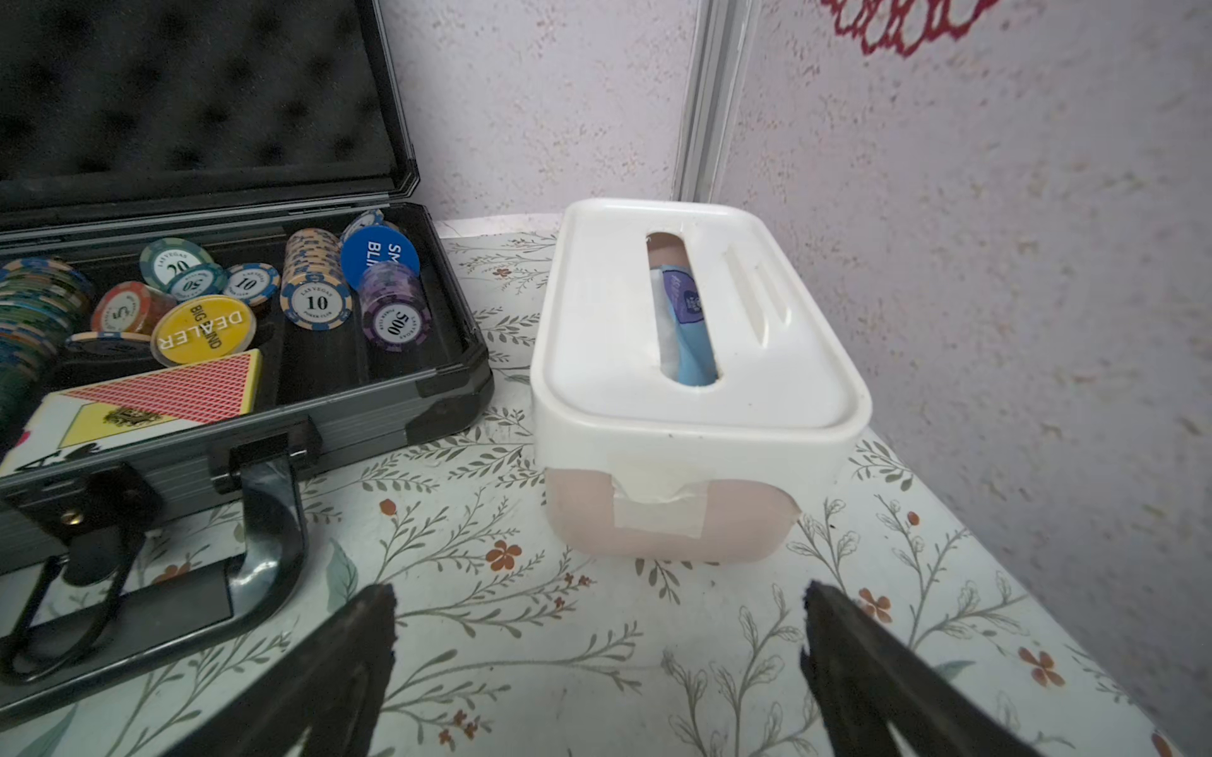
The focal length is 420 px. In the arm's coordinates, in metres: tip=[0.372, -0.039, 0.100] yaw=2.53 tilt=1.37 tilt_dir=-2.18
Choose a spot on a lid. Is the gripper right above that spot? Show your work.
Lid: pixel (789, 385)
Spot straight below the gripper: (595, 735)
Gap right in the picture ≈ 0.069 m
Gap up in the picture ≈ 0.080 m
Picture right, in the arm's axes = (cos(yaw), sin(yaw)) = (cos(2.53), sin(2.53)) = (-0.819, 0.574)
Picture up, in the arm's axes = (-sin(yaw), cos(yaw)) = (-0.574, -0.819)
Move = gap right × picture right + gap up × picture up = 0.069 × (-0.819, 0.574) + 0.080 × (-0.574, -0.819) = (-0.102, -0.026) m
New position = tip + move = (0.372, -0.039) + (-0.102, -0.026) = (0.270, -0.065) m
Distance to move = √((-0.102)² + (-0.026)²) = 0.105 m
Lined up (within 0.02 m)? 0.105 ≥ 0.02, so no
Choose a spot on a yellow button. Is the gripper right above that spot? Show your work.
Yellow button: pixel (208, 329)
Spot straight below the gripper: (595, 735)
Gap right in the picture ≈ -0.236 m
Gap up in the picture ≈ 0.166 m
Picture right, in the arm's axes = (cos(yaw), sin(yaw)) = (cos(2.53), sin(2.53)) = (-0.819, 0.574)
Picture up, in the arm's axes = (-sin(yaw), cos(yaw)) = (-0.574, -0.819)
Move = gap right × picture right + gap up × picture up = -0.236 × (-0.819, 0.574) + 0.166 × (-0.574, -0.819) = (0.098, -0.271) m
New position = tip + move = (0.372, -0.039) + (0.098, -0.271) = (0.470, -0.310) m
Distance to move = √(0.098² + (-0.271)²) = 0.288 m
Lined up (within 0.02 m)? 0.288 ≥ 0.02, so no
